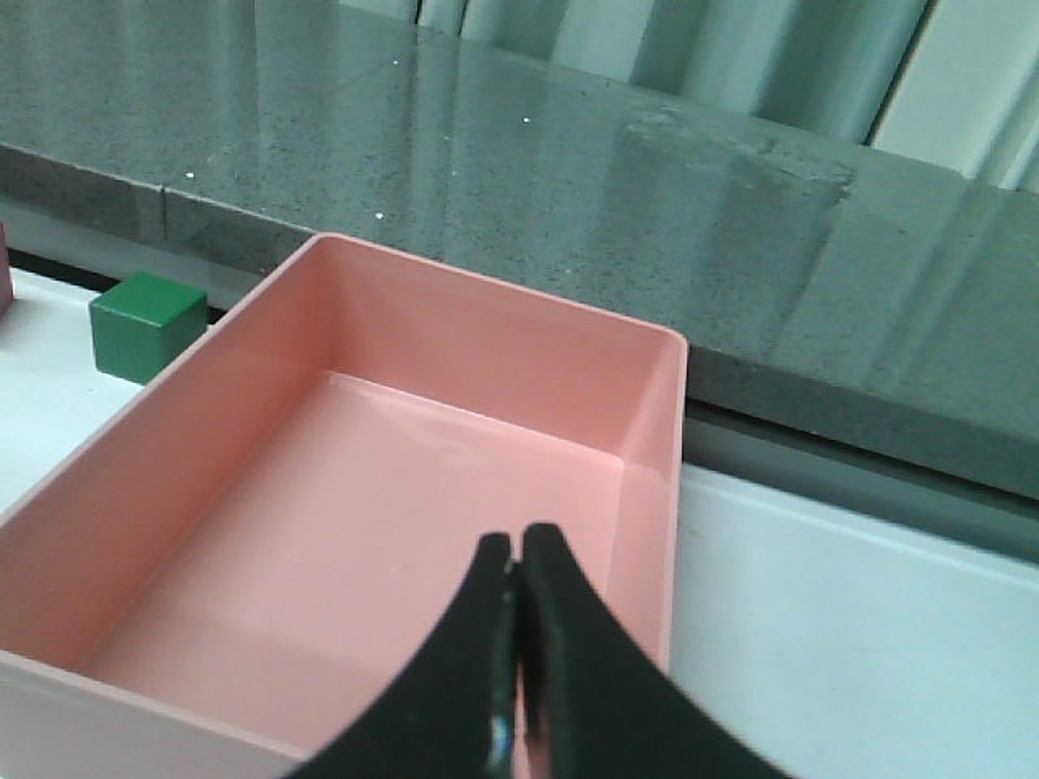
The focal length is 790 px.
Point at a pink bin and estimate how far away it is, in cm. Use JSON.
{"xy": [247, 552], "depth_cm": 40.9}
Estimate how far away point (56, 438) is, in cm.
45.3
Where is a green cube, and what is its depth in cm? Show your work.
Position in the image: (146, 320)
Endpoints: (129, 378), (159, 277)
Size in the image = √((159 - 129)² + (378 - 277)²) = 105 px
Real size ≈ 6.7 cm
Depth = focal length × real size / size in the image = 790 × 6.7 / 105 = 50.4 cm
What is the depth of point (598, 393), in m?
0.515
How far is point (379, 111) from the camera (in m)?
0.737
